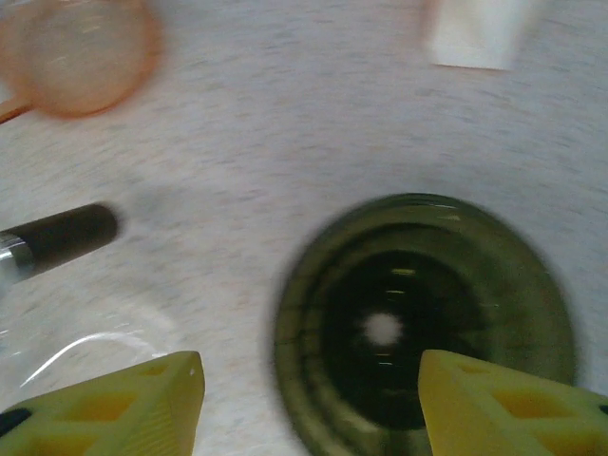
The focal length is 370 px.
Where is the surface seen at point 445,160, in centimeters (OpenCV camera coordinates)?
(8.4, -4.3, 22.2)

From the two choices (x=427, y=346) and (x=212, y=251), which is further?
(x=212, y=251)

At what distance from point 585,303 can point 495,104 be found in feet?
0.416

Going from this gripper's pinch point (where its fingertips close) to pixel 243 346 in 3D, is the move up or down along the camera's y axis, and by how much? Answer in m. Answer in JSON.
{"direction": "down", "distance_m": 0.029}

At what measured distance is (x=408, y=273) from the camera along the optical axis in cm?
17.5

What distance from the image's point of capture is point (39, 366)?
8.25 inches

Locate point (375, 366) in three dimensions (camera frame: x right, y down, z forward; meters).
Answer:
(0.037, 0.071, 0.197)

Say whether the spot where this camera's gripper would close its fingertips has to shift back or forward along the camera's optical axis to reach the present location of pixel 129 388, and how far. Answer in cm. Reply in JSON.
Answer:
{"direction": "back", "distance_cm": 2.2}

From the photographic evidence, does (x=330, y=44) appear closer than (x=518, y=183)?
No

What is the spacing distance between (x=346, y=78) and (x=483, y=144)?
0.094m

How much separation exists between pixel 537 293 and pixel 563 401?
0.077 m

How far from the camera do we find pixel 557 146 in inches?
8.70

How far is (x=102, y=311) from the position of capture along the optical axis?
0.703 feet

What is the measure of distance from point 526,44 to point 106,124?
273 millimetres

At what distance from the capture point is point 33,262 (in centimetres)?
13.8

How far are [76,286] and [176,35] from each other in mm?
173

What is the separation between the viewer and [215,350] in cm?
20.7

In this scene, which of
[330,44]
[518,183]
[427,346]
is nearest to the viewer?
[427,346]

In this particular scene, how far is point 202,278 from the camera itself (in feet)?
0.706

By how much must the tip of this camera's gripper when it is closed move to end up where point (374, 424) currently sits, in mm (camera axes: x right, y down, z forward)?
(27, 43, 56)

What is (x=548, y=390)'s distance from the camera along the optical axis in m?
0.068

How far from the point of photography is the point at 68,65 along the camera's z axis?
24.6cm

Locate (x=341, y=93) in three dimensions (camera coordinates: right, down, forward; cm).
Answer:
(2.3, -8.7, 23.4)

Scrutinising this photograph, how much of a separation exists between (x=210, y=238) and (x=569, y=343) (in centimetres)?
17.7

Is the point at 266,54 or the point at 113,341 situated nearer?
the point at 113,341

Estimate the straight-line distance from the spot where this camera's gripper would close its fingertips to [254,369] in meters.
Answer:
0.123

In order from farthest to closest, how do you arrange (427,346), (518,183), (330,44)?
(330,44) > (518,183) > (427,346)
